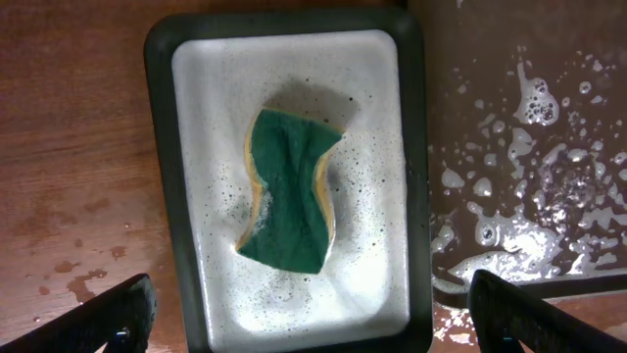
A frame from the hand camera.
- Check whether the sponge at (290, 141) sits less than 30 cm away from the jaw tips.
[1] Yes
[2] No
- 1
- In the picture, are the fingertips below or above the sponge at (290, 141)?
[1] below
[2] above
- 1
